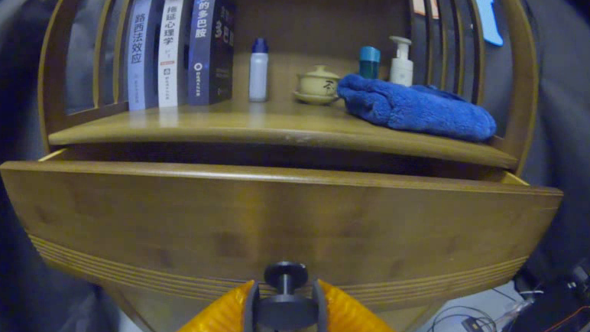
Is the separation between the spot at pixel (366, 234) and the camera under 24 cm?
yes
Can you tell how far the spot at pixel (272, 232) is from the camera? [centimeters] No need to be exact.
13 cm
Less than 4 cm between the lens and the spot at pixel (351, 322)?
no
